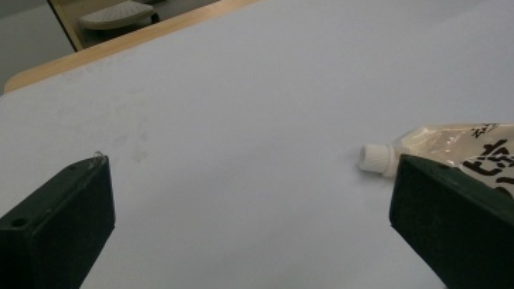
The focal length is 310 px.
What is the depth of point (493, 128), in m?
0.19
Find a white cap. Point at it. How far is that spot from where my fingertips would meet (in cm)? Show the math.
Where the fingertips would meet: at (244, 170), depth ≈ 11.4 cm
White cap: at (377, 153), depth ≈ 19.1 cm
Ahead = object depth − fingertip depth = 19.1 − 11.4 = 7.7 cm
Right of the fingertips ≈ 9.0 cm
Down from the fingertips ≈ -0.5 cm
Straight-line distance = √(ahead² + right² + down²) = √(7.7² + 9.0² + (-0.5)²) = 11.9 cm
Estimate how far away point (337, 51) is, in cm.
30.1
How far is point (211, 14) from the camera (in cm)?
44.1
